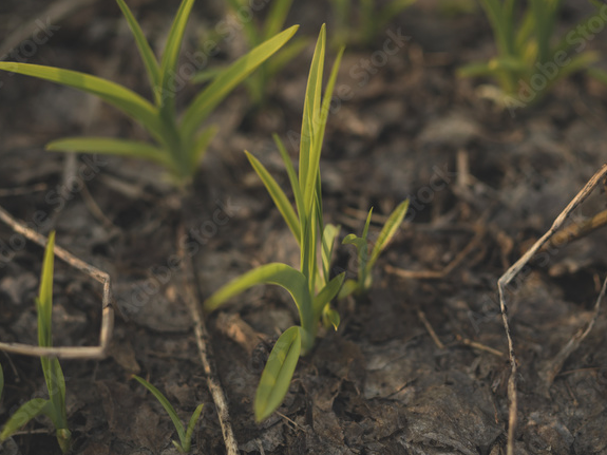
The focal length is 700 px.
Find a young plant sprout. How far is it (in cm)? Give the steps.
Position in the image: (310, 244)
Opposite edges: (269, 415), (323, 25)
Size in pixels = sqrt((323 - 269)^2 + (415 - 25)^2) = 394 px
Actual size: about 13.4 cm
Distance = focal length * actual size / size in pixels = 700 * 13.4 / 394 = 23.8 cm
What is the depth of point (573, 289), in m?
0.286
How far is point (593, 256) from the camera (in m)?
0.288
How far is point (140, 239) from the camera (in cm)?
31.3
